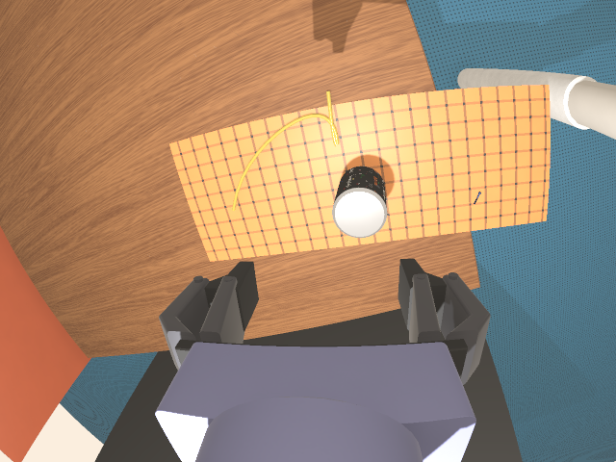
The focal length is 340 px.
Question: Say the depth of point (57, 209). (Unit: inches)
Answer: 27.3 in

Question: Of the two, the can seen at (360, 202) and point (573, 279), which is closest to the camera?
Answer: the can seen at (360, 202)

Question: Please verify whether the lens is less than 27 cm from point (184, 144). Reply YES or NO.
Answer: NO

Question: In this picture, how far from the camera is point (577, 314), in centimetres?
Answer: 136.8 cm

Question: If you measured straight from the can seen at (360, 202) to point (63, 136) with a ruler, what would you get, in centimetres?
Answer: 65.8 cm

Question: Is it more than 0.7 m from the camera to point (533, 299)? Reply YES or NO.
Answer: YES

